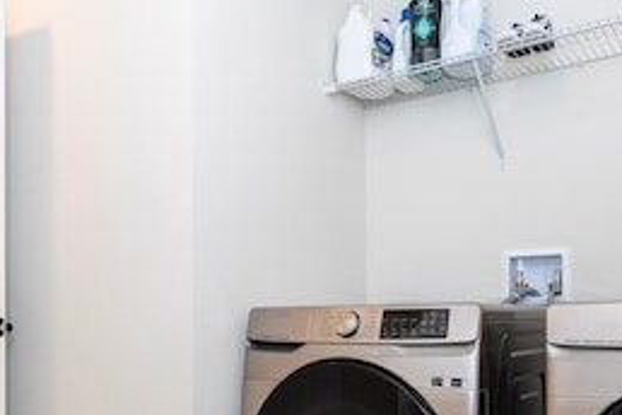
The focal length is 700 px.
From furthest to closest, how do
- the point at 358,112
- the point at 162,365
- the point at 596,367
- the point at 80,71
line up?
the point at 358,112 > the point at 80,71 > the point at 162,365 > the point at 596,367

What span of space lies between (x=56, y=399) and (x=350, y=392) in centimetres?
92

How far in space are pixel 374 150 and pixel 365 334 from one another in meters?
1.06

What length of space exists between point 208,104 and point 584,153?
3.69ft

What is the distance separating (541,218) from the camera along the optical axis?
2.23 m

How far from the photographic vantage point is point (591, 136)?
2.19 m

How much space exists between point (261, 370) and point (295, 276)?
0.43 meters

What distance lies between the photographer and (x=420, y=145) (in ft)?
8.09

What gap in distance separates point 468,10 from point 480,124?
0.36m

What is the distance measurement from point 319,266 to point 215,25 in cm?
79

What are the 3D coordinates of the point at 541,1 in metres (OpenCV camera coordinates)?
(0.69, -0.61, 2.32)

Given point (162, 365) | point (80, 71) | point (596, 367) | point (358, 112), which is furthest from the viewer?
point (358, 112)

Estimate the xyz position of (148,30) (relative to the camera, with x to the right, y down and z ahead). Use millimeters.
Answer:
(-442, -462, 1928)

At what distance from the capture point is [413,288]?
2.42 meters

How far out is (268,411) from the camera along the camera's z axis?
5.63 feet

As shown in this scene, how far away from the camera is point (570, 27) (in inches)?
85.6

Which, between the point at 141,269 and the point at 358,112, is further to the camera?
the point at 358,112

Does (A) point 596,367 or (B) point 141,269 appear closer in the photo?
(A) point 596,367

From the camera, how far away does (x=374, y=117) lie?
101 inches

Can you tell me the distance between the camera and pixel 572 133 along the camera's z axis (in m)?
2.22

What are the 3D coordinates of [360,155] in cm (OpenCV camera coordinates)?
(16, -17, 255)

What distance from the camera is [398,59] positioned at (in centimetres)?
228

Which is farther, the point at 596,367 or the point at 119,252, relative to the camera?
the point at 119,252
